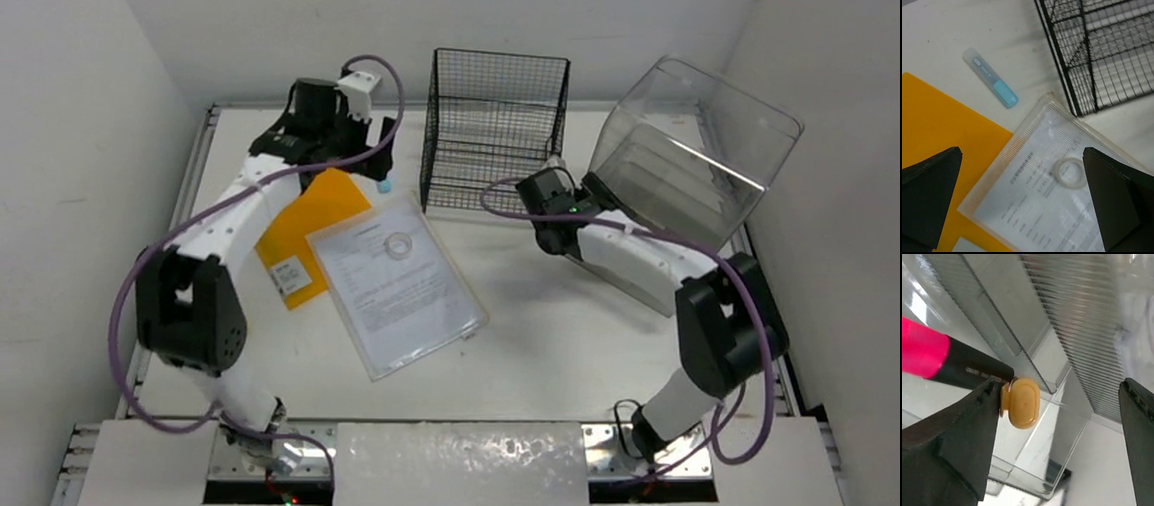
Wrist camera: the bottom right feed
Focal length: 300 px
**Which way is the pink-capped black highlighter at (928, 353) from the gripper, left or right?**
To grasp the pink-capped black highlighter at (928, 353), the jaws have to slide left.

**Advance the TCP 3 centimetres along its approach direction: would it remain short of the pink-capped black highlighter at (928, 353)?**
Nope

